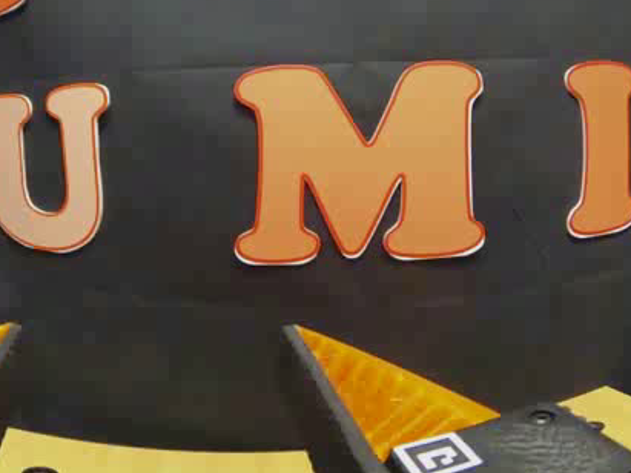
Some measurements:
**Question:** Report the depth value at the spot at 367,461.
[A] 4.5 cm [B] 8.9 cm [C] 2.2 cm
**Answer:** [B]

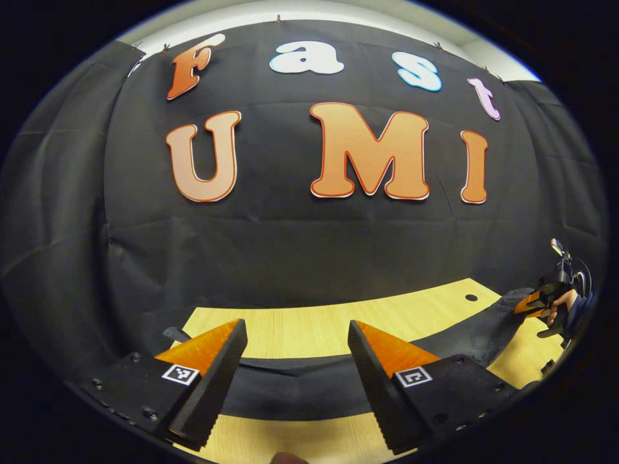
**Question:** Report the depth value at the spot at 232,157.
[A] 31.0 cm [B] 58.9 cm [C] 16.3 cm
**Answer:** [B]

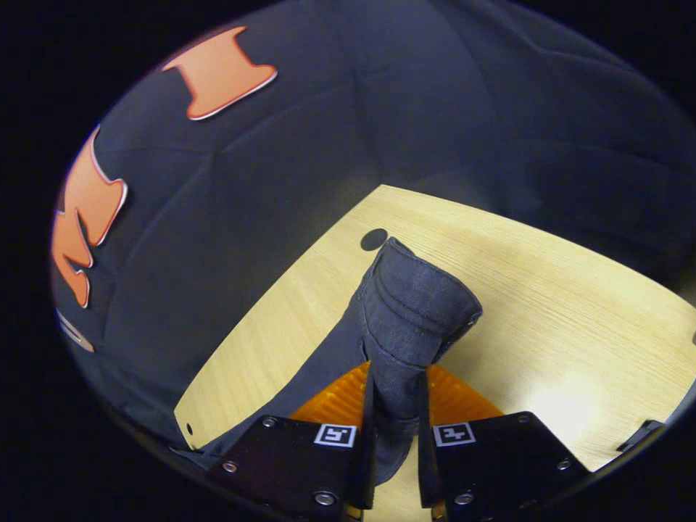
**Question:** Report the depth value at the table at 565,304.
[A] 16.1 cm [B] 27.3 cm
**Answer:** [A]

